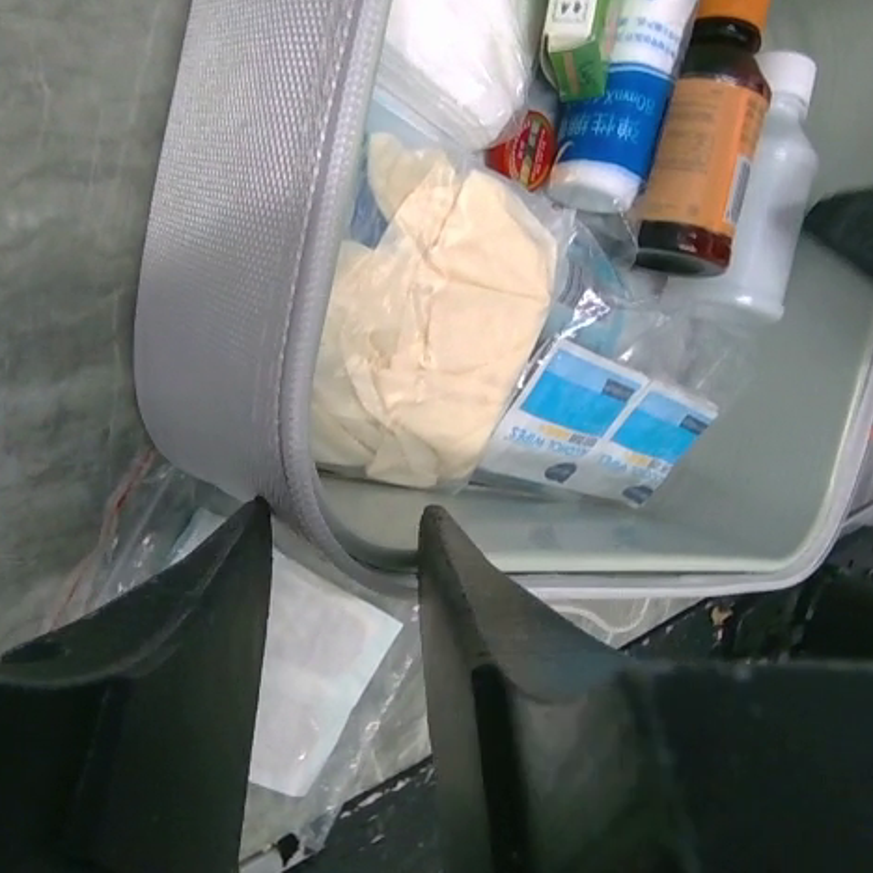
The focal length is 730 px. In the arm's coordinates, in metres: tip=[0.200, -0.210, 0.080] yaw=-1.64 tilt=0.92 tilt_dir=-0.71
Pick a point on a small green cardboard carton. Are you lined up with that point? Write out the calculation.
Small green cardboard carton: pixel (584, 4)
Where the gripper would land if lowered straight down: (347, 516)
Gap right in the picture ≈ 0.094 m
Gap up in the picture ≈ 0.124 m
Picture right, in the arm's axes = (cos(yaw), sin(yaw)) = (cos(-1.64), sin(-1.64)) = (-0.069, -0.998)
Picture up, in the arm's axes = (-sin(yaw), cos(yaw)) = (0.998, -0.069)
Move = gap right × picture right + gap up × picture up = 0.094 × (-0.069, -0.998) + 0.124 × (0.998, -0.069) = (0.117, -0.102) m
Target = tip + move = (0.200, -0.210) + (0.117, -0.102) = (0.317, -0.312) m
Distance to move = √(0.117² + (-0.102)²) = 0.155 m
Lined up (within 0.02 m)? 0.155 ≥ 0.02, so no
